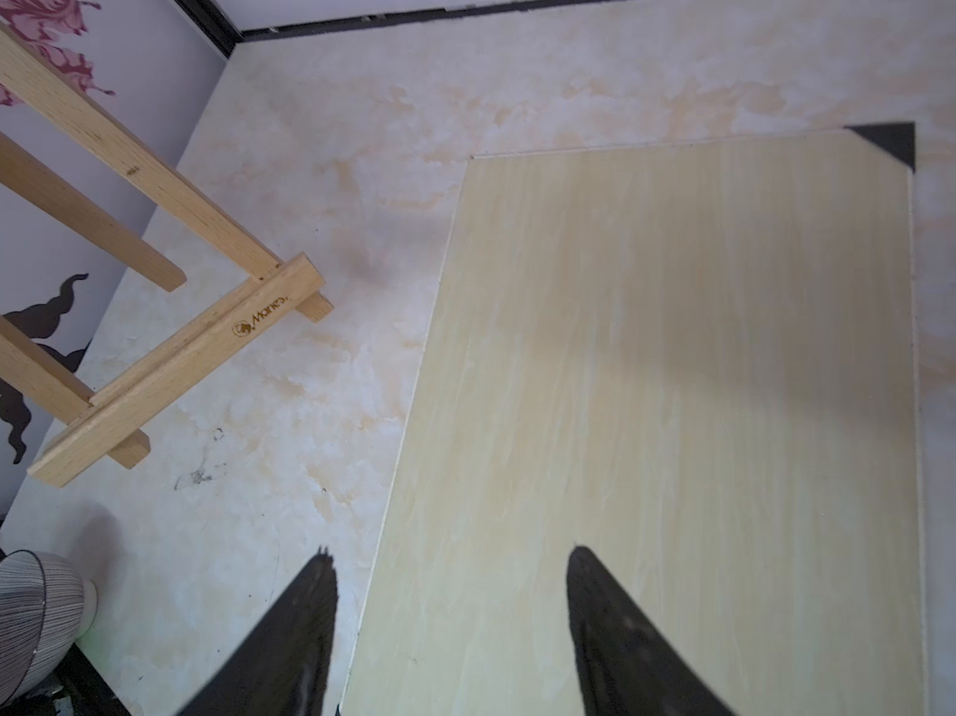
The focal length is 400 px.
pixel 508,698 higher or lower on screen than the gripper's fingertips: Lower.
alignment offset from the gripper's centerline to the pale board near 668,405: 139 mm right; 60 mm down.
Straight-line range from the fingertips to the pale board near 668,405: 218 mm.
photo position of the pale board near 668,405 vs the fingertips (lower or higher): Higher.
